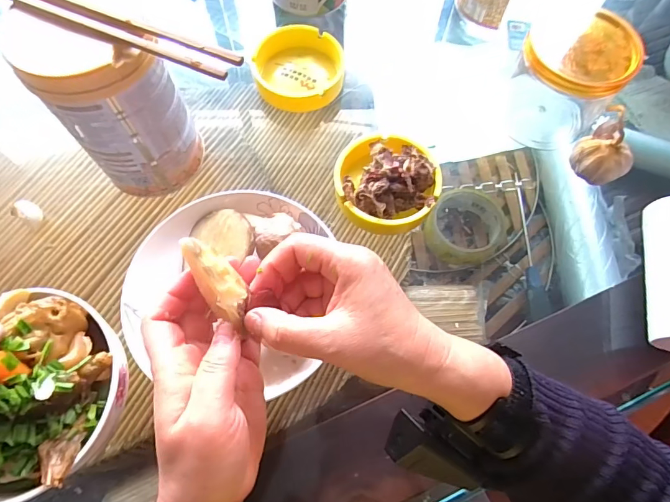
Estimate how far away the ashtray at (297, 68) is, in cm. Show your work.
Edges: (250, 68), (345, 68)
Actual size ≈ 10.5 cm
Size in the image = 345 − 250 = 95 px
Focal length ≈ 420 px
Distance = focal length × actual size ÷ size in the image = 420 × 10.5 ÷ 95 = 46.4 cm
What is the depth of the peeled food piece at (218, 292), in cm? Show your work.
Edges: (186, 237), (245, 333)
Actual size ≈ 6.7 cm
Size in the image = √((245 − 186)² + (333 − 237)²) = 113 px
Distance = focal length × actual size ÷ size in the image = 420 × 6.7 ÷ 113 = 24.9 cm
